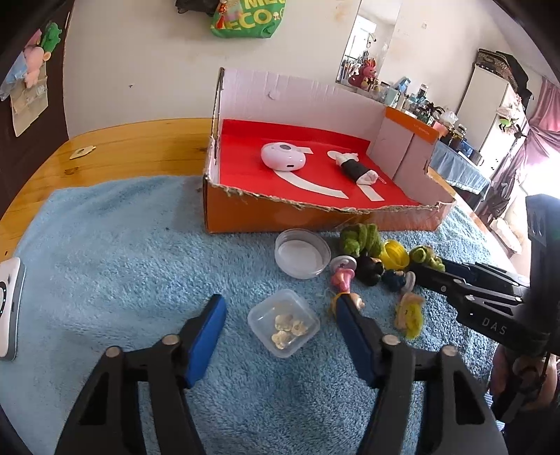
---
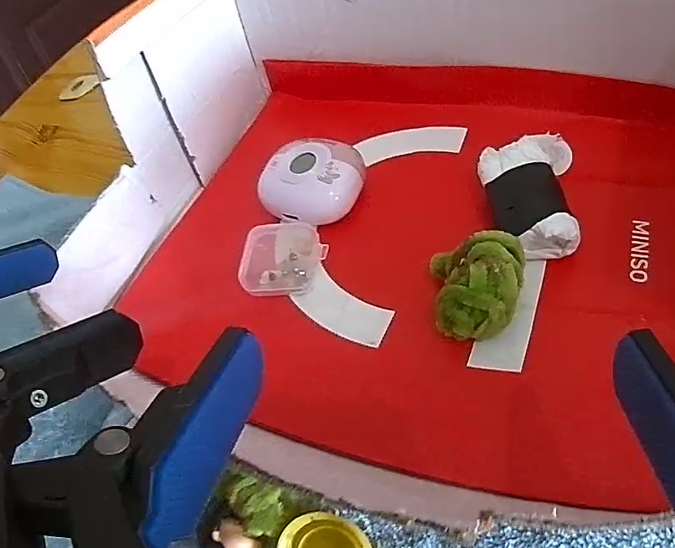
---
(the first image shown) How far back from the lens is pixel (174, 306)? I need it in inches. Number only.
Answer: 4.6
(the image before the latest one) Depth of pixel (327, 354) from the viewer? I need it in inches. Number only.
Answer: 4.5
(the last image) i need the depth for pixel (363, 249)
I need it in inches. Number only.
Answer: 9.2
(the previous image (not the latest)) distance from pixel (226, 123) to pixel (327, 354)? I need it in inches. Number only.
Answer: 12.0
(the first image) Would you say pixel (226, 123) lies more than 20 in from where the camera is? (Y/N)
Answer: N.
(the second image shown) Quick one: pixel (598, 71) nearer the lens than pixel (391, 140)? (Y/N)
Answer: Y.
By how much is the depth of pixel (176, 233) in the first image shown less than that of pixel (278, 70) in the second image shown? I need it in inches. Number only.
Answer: 6.1
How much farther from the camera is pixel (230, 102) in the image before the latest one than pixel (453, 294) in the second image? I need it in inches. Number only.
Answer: 2.7
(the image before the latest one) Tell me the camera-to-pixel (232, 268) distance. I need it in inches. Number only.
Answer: 5.7
